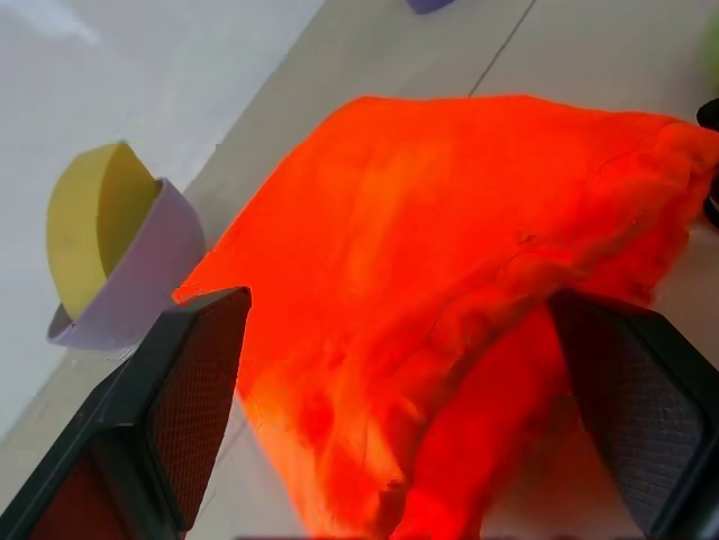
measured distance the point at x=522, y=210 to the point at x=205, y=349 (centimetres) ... 7.6
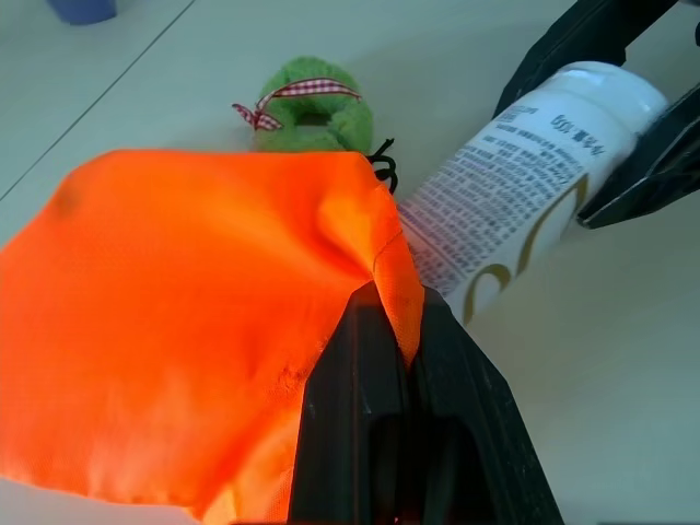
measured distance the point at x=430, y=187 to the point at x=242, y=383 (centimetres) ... 7.8
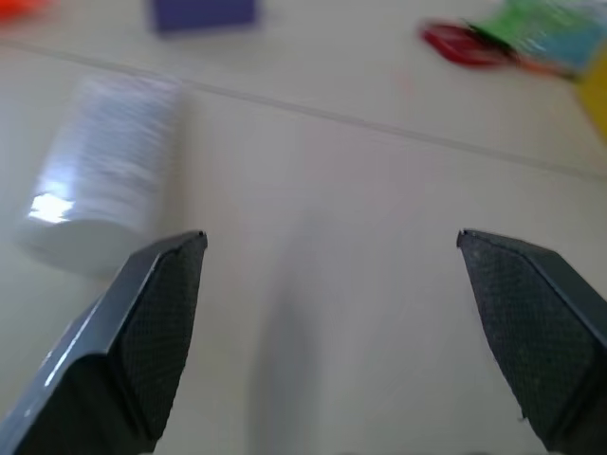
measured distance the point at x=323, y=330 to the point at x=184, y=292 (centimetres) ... 7.7
